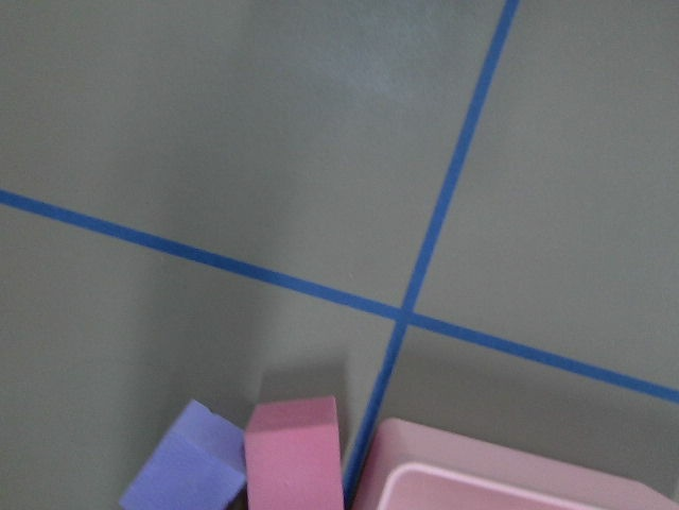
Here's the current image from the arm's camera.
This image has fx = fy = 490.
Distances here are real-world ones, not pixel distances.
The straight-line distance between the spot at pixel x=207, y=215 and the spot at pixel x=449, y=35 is 22.7 centimeters.
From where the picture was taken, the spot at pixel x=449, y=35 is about 37.0 centimeters away.
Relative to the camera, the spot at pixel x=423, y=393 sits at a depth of 37.6 centimeters.
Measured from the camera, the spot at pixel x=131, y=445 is 36.4 centimeters away.
